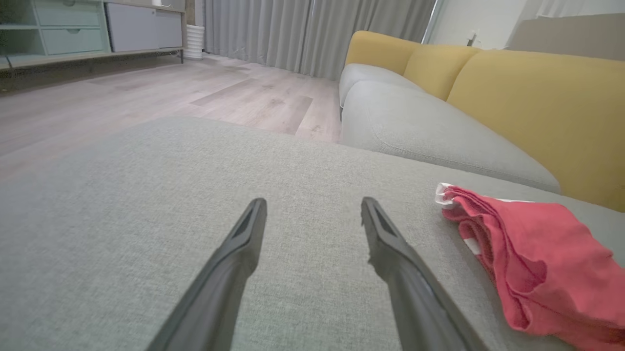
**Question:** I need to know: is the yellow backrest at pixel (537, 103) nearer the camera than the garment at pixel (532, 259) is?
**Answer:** No.

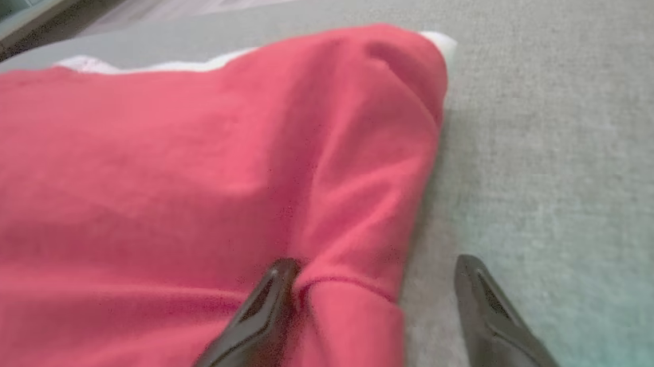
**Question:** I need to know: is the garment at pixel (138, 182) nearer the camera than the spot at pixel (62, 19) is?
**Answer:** Yes.

